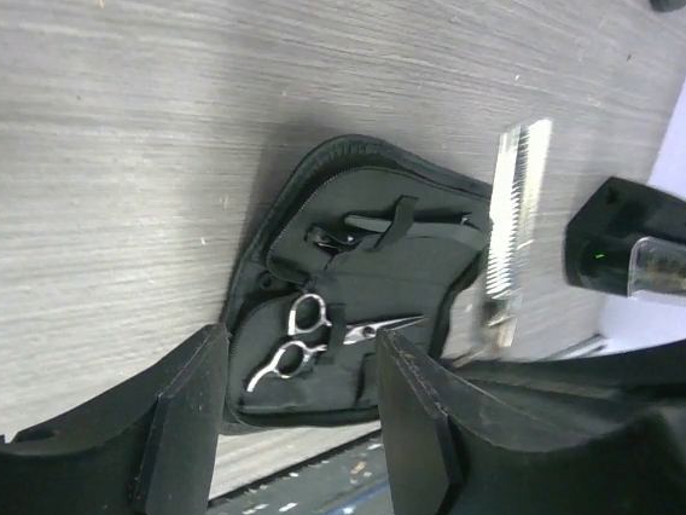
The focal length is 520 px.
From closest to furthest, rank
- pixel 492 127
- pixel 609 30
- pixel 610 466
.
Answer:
pixel 610 466 → pixel 492 127 → pixel 609 30

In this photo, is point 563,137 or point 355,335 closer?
point 355,335

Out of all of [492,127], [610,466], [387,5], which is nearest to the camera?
[610,466]

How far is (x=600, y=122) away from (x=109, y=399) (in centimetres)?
56.6

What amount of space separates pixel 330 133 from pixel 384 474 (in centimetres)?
32.1

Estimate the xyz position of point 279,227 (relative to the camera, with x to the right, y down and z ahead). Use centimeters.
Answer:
(-3.3, -1.5, 26.7)

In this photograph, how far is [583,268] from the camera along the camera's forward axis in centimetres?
58.3

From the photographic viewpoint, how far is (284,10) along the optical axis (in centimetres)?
25.3

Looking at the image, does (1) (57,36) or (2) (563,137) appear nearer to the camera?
(1) (57,36)

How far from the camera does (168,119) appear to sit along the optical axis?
0.752ft

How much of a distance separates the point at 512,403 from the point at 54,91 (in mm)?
214

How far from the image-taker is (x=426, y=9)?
319mm

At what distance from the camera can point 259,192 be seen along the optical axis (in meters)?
0.276

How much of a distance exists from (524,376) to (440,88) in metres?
0.208

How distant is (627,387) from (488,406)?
0.153 metres

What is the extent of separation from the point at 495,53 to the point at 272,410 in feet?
0.952

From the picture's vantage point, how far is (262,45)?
0.822 ft

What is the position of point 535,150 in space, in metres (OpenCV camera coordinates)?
(0.166, -0.092, 0.466)

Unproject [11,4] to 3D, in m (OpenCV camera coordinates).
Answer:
(-0.117, -0.089, 0.176)

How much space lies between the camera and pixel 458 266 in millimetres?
412

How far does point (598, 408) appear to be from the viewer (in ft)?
0.675

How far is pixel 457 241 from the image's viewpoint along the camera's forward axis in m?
0.383

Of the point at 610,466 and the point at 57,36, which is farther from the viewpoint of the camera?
the point at 57,36
